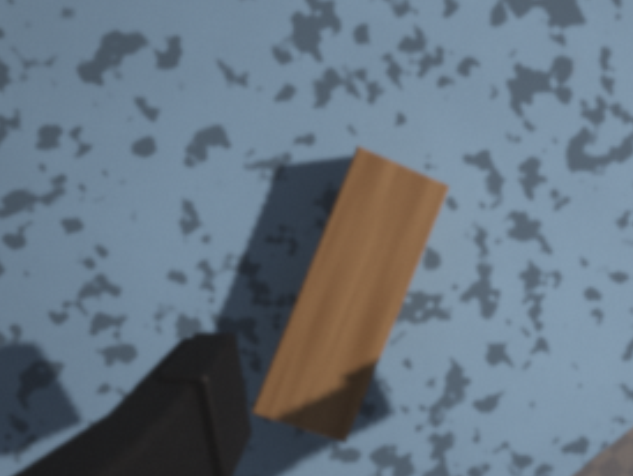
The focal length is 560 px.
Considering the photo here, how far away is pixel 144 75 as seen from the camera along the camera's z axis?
0.18m

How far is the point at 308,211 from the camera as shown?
0.17 meters

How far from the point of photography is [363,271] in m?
0.15

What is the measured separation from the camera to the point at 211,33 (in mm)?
176

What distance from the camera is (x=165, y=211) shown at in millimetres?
178

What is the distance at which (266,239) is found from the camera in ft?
0.58

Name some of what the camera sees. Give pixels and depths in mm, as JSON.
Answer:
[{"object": "block", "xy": [349, 296], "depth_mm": 153}]
